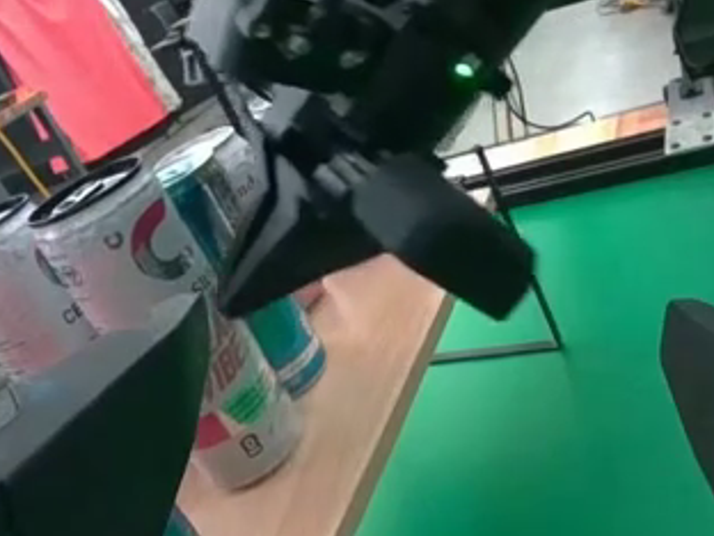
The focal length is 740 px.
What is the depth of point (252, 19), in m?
0.231
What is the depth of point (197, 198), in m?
0.359
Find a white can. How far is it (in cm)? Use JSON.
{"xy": [113, 237], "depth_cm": 30.3}
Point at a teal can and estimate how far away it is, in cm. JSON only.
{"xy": [209, 172], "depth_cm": 37.1}
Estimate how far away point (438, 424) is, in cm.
55.9
